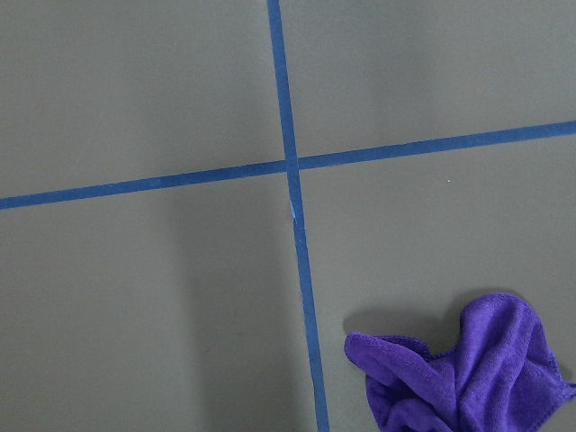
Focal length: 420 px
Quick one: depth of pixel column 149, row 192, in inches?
approx. 14.3 inches
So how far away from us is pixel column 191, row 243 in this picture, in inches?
approx. 14.3 inches
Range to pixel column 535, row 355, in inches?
approx. 12.9 inches
